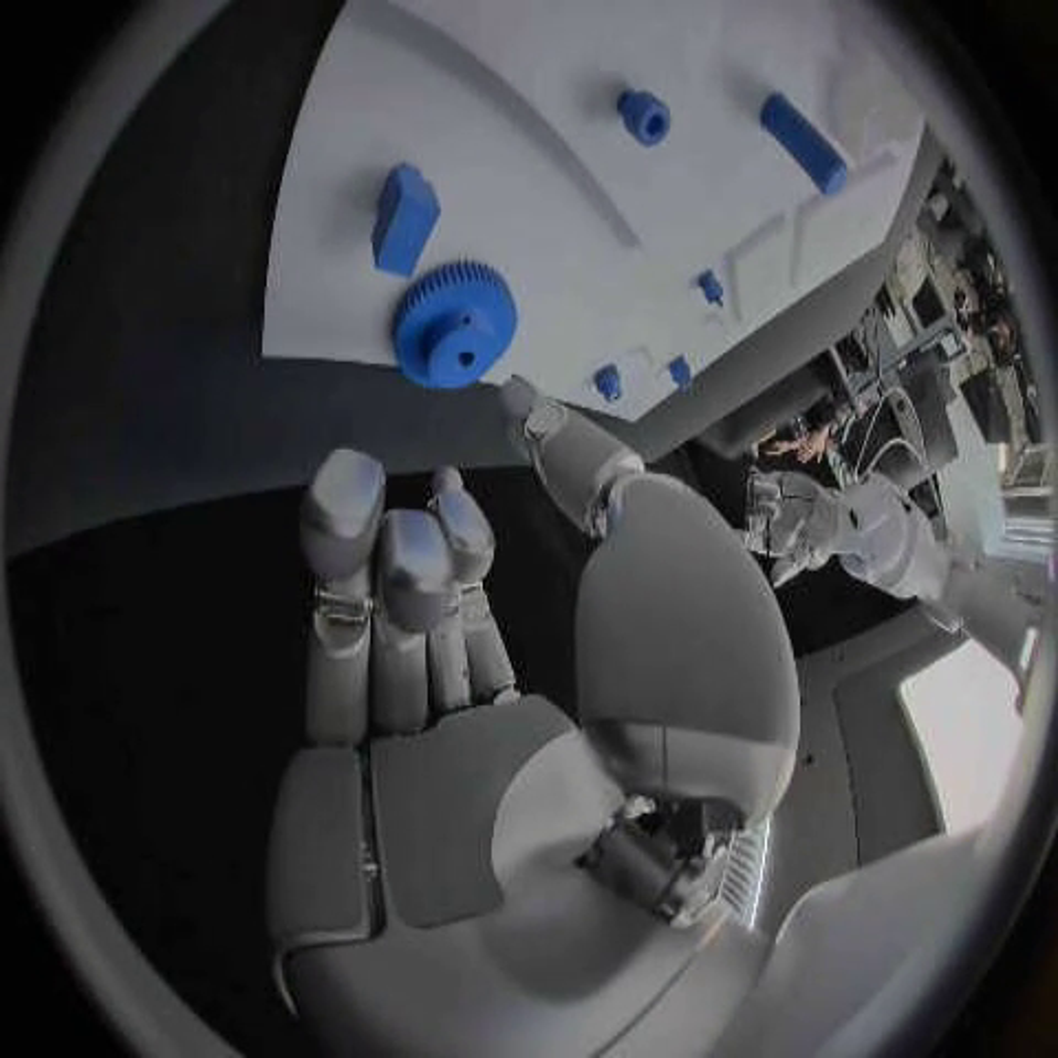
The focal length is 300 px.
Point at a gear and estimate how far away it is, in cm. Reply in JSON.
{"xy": [457, 325], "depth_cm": 11.8}
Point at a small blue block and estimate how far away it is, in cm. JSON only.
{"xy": [404, 217], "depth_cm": 6.0}
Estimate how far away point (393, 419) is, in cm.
18.1
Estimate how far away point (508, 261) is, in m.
0.12
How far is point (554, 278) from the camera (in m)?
0.13
